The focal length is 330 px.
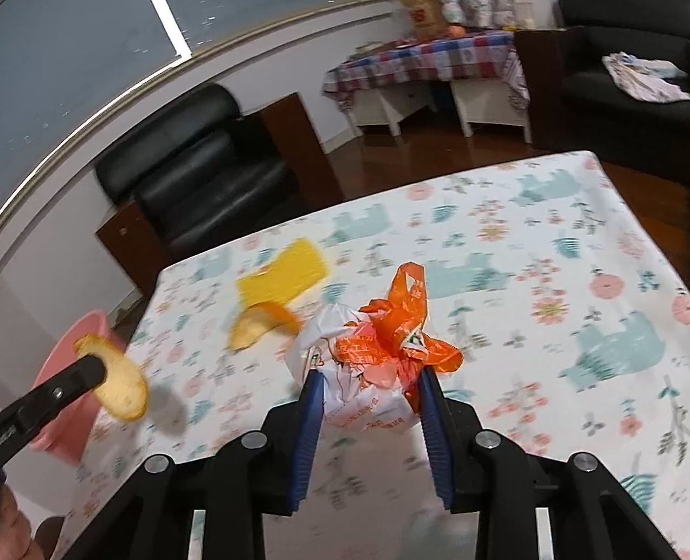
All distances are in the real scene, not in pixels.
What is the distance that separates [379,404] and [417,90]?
88.57 inches

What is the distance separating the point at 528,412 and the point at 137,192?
163.9cm

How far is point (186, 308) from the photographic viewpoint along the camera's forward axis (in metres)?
0.34

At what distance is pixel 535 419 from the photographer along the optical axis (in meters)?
0.13

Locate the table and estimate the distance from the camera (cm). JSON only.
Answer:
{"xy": [612, 378], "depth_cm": 12.1}

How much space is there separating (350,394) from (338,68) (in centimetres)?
221.0

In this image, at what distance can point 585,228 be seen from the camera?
0.20m

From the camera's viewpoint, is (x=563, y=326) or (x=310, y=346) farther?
(x=563, y=326)

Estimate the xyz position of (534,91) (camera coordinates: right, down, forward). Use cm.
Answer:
(73.7, -76.6, 101.9)

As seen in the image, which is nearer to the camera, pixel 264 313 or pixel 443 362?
pixel 443 362

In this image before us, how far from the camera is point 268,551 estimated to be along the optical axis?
127 millimetres

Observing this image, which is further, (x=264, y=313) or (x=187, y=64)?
(x=187, y=64)

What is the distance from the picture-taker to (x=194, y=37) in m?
1.34

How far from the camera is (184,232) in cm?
108.4

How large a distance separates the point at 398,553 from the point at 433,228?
230 mm

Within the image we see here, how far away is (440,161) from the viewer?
4.793ft

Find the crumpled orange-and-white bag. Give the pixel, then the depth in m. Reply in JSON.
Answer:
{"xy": [368, 362], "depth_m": 0.116}

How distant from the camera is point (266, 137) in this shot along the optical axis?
1181 mm

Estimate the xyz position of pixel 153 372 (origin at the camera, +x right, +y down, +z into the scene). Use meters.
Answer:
(-0.190, 0.088, 0.280)
